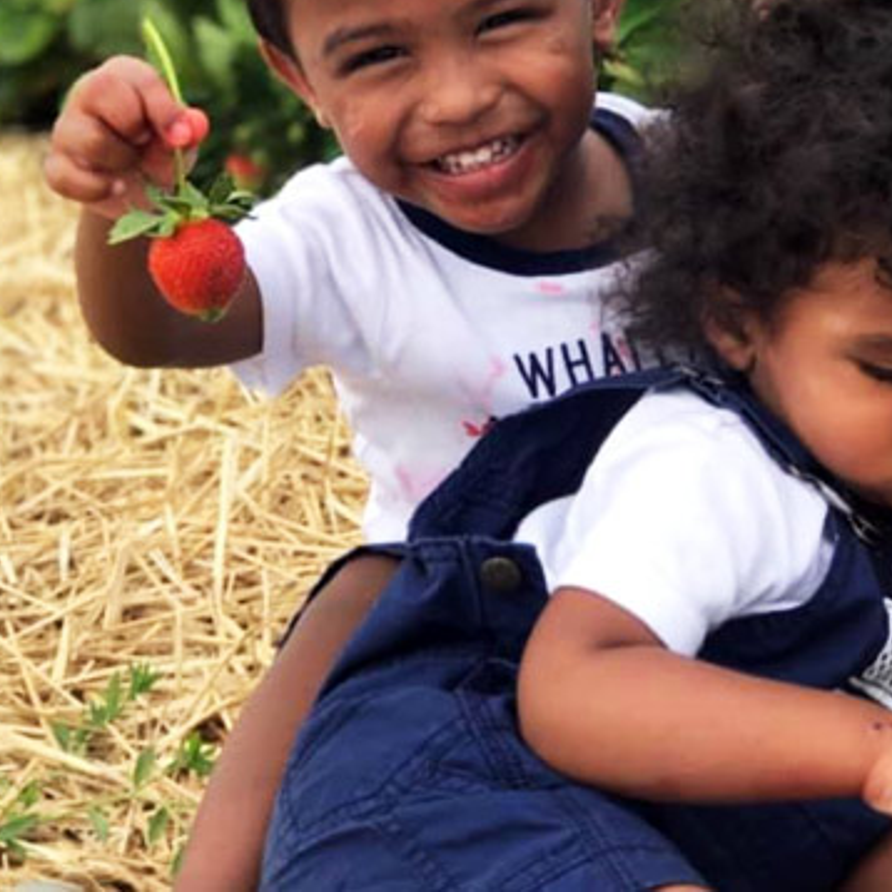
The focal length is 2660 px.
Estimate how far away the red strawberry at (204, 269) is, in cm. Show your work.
Endpoints: (205, 217), (205, 320)
Physical size ≈ 9.6 cm
Size in the image = 320 - 217 = 103 px
Distance from the camera = focal length · physical size / size in the image = 2660 · 9.6 / 103 = 247.9 cm
